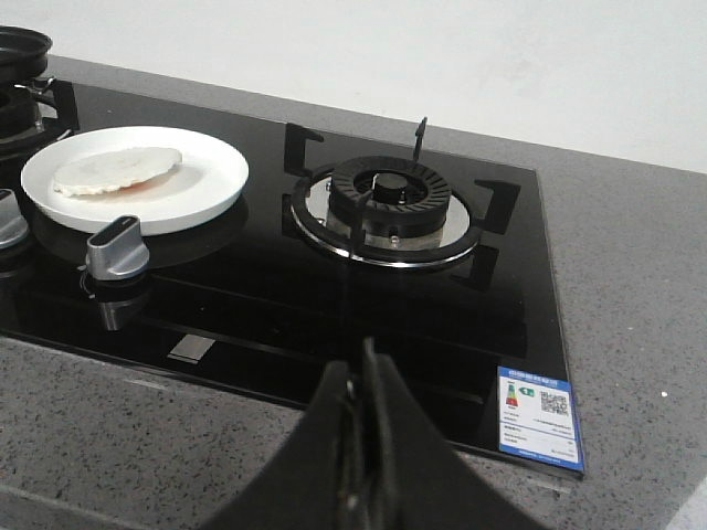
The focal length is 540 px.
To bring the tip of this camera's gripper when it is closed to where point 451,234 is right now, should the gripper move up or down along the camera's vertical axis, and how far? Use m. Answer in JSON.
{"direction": "up", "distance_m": 0.047}

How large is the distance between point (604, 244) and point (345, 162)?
25.8 centimetres

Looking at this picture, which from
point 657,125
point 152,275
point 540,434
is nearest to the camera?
point 540,434

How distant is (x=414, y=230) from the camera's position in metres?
0.459

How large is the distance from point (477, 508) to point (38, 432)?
0.959 feet

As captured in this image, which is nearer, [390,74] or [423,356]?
[423,356]

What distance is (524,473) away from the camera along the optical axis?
300 mm

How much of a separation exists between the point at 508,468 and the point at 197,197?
33.6cm

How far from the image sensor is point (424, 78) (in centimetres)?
70.8

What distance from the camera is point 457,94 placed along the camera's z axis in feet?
2.329

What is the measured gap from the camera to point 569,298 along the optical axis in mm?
440

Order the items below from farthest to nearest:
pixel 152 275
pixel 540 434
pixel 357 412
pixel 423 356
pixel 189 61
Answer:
1. pixel 189 61
2. pixel 152 275
3. pixel 423 356
4. pixel 540 434
5. pixel 357 412

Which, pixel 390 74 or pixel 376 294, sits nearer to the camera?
pixel 376 294

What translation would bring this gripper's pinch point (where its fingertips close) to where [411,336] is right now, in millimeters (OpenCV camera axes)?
(39, 26, 255)

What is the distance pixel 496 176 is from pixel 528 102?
151 mm

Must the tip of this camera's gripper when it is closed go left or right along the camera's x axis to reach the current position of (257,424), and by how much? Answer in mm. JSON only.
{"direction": "left", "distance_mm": 55}

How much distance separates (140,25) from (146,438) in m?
0.637

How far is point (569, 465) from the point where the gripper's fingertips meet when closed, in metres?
0.231

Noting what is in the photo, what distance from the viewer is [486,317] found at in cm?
39.7

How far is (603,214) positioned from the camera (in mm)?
569

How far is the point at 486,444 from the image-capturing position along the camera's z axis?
0.305 m

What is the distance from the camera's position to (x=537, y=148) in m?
0.702

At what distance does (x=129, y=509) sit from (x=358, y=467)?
212 millimetres

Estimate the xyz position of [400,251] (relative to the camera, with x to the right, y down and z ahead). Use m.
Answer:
(0.041, -0.001, 0.439)

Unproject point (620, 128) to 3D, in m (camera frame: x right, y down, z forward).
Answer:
(0.341, -0.156, 0.693)

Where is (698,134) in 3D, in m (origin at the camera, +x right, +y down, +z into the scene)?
(0.431, -0.146, 0.678)

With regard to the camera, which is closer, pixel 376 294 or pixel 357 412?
pixel 357 412
